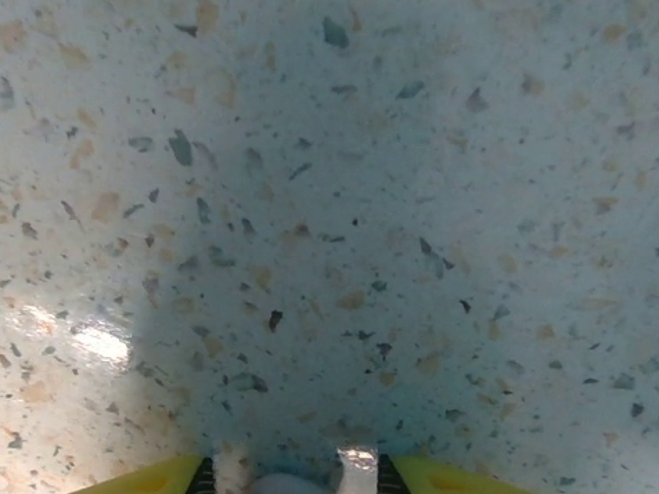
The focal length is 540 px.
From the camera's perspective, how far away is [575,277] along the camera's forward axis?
0.273 feet

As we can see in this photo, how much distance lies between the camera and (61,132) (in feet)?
0.253

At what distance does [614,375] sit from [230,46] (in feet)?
0.250

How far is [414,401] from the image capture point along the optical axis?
8.8 cm

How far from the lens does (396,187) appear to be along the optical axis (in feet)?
0.261

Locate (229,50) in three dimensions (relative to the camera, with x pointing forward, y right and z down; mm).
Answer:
(75, -14, -27)

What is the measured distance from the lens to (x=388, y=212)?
0.264 feet

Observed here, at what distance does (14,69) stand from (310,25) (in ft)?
0.139

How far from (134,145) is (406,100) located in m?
0.039

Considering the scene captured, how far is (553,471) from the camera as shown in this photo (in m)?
0.091

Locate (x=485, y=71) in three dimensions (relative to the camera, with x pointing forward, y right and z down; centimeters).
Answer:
(7.6, 2.1, -2.4)

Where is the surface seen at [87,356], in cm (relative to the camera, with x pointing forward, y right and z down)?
(8.6, -4.0, 1.8)

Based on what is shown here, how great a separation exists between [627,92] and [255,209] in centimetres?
5.3

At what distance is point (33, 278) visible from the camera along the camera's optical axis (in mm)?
82

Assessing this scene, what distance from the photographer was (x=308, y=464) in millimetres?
91

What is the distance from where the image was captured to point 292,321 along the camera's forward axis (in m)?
0.085

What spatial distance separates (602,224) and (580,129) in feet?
0.047

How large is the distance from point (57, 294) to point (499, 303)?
69mm
